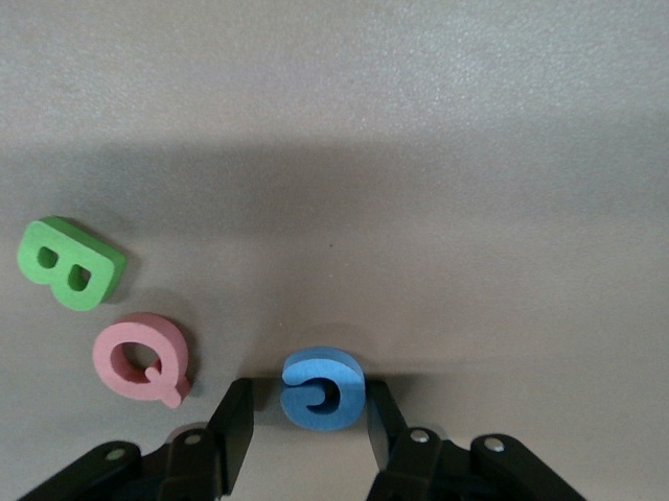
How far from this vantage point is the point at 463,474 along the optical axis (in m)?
0.102

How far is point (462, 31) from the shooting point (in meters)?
0.116

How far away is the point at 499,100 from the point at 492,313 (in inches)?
2.79

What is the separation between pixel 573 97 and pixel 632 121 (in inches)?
0.79

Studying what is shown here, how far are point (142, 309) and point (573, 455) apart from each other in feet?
0.576

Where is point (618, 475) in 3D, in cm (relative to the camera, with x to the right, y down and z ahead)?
(11.3, 9.0, 16.1)

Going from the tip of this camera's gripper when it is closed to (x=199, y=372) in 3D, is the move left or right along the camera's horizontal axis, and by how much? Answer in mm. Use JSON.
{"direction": "left", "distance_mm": 42}

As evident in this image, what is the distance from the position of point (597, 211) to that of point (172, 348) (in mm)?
151

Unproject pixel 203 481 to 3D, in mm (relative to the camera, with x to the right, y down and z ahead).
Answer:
(-30, 51, 89)

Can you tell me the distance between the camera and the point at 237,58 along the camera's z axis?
121mm

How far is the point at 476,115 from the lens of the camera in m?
0.123

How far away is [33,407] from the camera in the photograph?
0.163 metres

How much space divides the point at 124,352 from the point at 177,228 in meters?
0.056

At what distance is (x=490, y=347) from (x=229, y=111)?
0.120 metres

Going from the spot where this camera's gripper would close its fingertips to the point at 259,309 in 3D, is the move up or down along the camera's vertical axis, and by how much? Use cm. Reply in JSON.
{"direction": "up", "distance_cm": 3.9}

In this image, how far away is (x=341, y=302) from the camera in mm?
143

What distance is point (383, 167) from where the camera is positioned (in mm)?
129

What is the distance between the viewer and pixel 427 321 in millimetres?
144

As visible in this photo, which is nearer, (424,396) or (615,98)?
(615,98)

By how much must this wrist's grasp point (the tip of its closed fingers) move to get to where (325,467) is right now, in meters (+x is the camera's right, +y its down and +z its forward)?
(0.006, 0.029, 0.002)

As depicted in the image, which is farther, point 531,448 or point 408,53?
point 531,448

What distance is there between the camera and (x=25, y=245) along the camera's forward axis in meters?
0.134

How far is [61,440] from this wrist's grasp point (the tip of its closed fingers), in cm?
10.6

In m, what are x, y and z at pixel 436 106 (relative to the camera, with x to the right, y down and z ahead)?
(0.030, -0.044, 0.123)

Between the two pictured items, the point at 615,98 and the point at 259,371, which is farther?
the point at 259,371
